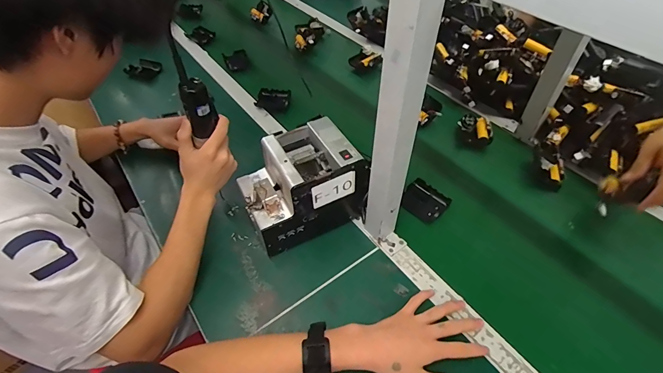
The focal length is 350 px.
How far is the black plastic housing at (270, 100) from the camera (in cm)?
87.5
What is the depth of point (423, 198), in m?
0.647
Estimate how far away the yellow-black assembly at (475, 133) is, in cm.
78.6
